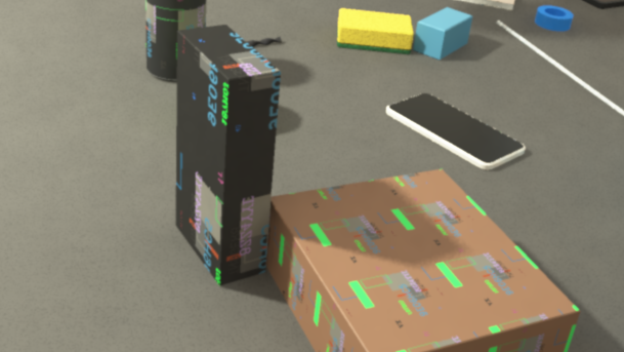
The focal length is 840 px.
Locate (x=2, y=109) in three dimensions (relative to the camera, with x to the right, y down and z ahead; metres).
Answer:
(-0.315, -0.068, 0.866)

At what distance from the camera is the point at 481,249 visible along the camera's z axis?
62.6 cm

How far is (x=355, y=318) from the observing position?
0.55 m

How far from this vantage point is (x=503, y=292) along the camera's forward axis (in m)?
0.58

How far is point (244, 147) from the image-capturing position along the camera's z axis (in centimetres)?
60.4

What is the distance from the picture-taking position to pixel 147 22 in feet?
3.05

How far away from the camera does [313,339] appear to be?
24.08 inches

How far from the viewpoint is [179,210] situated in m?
0.71

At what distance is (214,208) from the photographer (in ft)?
2.09

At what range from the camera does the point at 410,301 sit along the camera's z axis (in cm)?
56.9

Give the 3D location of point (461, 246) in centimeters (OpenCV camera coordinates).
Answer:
(11.3, 5.3, 62.7)

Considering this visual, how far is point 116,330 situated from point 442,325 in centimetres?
23.6

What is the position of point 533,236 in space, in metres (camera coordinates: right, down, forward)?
(0.203, 0.056, 0.758)
